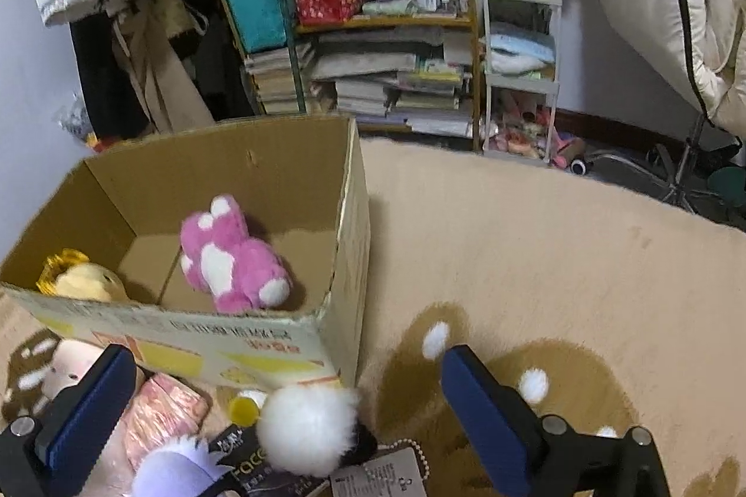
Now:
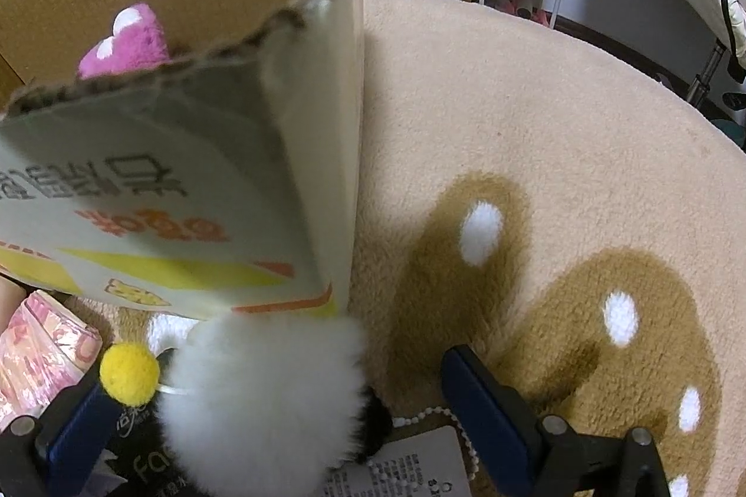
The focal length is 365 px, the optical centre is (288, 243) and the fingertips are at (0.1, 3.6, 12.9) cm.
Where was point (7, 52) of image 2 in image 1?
[115, 198]
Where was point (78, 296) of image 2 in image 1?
[188, 379]
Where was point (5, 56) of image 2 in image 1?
[112, 200]
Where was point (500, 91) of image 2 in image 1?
[465, 237]
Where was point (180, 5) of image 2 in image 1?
[251, 194]
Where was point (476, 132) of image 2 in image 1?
[442, 272]
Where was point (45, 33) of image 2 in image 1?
[149, 193]
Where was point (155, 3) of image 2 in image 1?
[236, 191]
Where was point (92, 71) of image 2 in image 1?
[197, 236]
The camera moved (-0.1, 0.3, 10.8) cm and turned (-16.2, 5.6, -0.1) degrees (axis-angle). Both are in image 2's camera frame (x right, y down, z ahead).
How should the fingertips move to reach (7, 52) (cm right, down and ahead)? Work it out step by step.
Match in image 1: (115, 198)
Lens distortion: too large to triangulate
Depth by eye ≈ 16.8 cm
Right of the camera ≈ -19.3 cm
Down from the camera ≈ -13.1 cm
Offset = (right, down, depth) − fingertips = (-19.3, -13.1, 16.8) − (0.1, 3.6, 12.9) = (-19.4, -16.7, 3.9) cm
Between the fingers? no
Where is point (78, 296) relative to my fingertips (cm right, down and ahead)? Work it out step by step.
Match in image 1: (188, 379)
Lens distortion: too large to triangulate
Depth by eye ≈ 14.1 cm
Right of the camera ≈ -9.3 cm
Down from the camera ≈ 2.4 cm
Offset = (right, down, depth) − fingertips = (-9.3, 2.4, 14.1) − (0.1, 3.6, 12.9) = (-9.4, -1.2, 1.2) cm
Between the fingers? no
